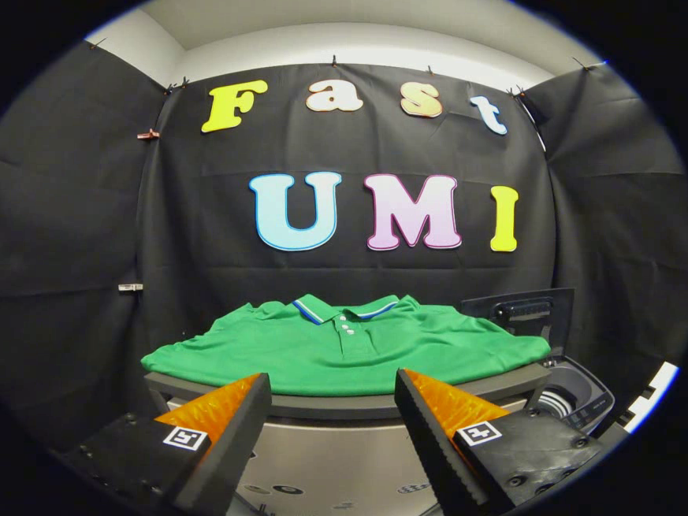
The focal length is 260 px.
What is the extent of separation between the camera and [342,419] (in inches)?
6.59

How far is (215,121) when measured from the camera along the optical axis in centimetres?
81.8

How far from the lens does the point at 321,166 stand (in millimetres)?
891

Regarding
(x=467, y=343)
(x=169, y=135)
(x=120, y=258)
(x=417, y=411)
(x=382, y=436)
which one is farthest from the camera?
(x=169, y=135)

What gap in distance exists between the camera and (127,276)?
0.724m

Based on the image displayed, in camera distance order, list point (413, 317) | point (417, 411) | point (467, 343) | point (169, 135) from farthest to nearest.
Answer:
point (169, 135) → point (413, 317) → point (467, 343) → point (417, 411)

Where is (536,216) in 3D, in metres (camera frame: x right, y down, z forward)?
(0.881, -0.230, 0.927)

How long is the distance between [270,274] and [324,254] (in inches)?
8.18

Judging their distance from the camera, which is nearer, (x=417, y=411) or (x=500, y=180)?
(x=417, y=411)

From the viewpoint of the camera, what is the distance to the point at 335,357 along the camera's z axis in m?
0.238

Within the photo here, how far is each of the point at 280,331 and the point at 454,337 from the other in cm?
21.7

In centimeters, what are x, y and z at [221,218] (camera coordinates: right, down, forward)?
(-44.6, -17.0, 85.9)

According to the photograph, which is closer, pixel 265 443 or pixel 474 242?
pixel 265 443

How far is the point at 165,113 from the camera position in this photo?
76.5 centimetres

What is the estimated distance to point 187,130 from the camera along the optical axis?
80.7 centimetres

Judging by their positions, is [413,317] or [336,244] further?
[336,244]

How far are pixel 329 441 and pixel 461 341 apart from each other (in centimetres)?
18.1

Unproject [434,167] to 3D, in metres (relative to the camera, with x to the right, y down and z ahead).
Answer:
(0.356, -0.408, 0.913)

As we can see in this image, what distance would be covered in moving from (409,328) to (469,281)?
2.530ft

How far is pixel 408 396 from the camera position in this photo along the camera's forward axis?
11.0 cm

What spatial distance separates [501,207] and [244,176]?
40.63 inches

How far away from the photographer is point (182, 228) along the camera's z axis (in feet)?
2.745

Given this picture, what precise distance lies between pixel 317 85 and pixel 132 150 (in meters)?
0.829
